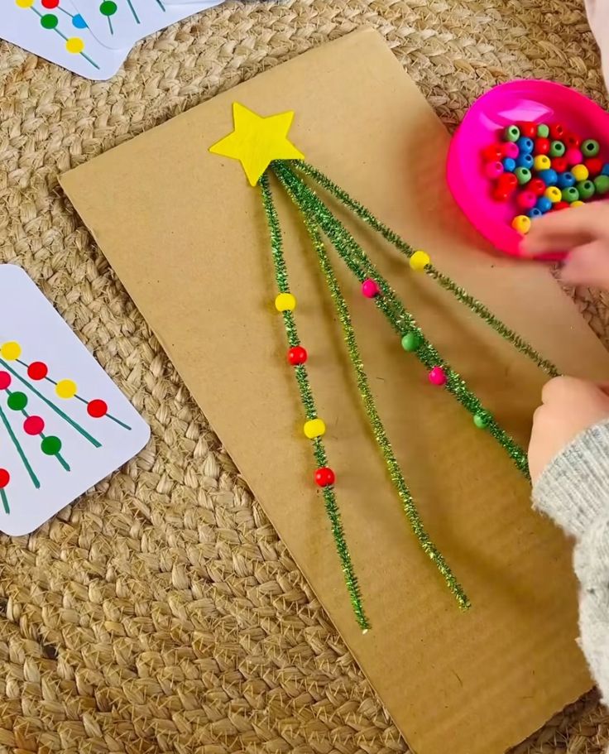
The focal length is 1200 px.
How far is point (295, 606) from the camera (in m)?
0.622
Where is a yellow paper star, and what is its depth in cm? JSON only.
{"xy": [257, 141], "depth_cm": 67.5}
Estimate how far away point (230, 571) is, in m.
0.621
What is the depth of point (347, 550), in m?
0.621
